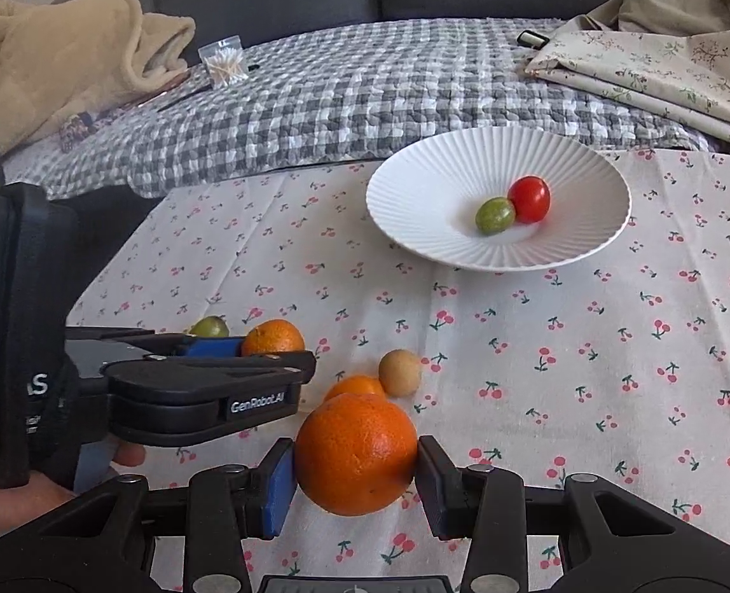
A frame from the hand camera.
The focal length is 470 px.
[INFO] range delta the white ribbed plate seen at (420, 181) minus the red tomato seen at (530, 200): 5.6 centimeters
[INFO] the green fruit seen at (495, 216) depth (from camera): 36.1 centimeters
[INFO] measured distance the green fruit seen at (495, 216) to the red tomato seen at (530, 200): 3.3 centimeters
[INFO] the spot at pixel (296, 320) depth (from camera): 36.4 centimeters
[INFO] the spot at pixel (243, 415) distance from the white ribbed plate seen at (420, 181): 30.8 centimeters
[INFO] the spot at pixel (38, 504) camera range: 11.6 centimeters
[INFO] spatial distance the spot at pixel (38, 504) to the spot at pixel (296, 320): 25.8 centimeters
